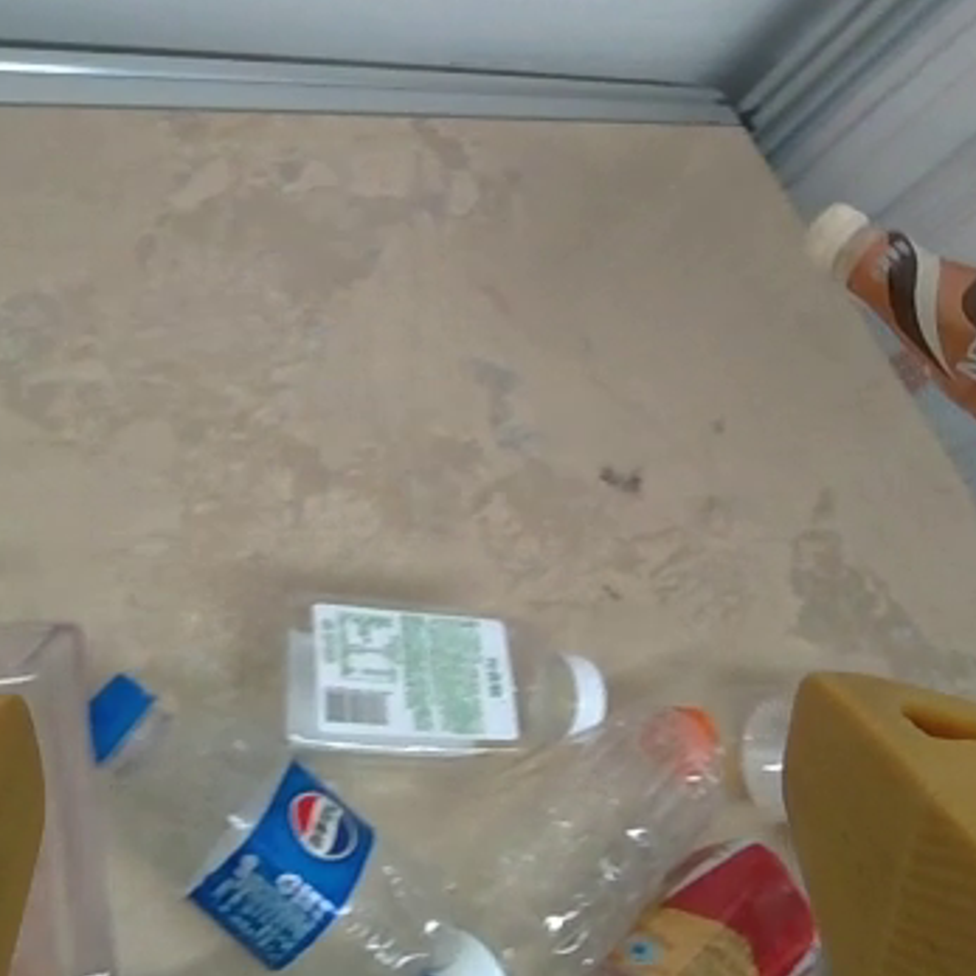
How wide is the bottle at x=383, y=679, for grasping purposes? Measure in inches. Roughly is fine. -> 2in.
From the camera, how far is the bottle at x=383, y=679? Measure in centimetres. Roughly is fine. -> 45cm.
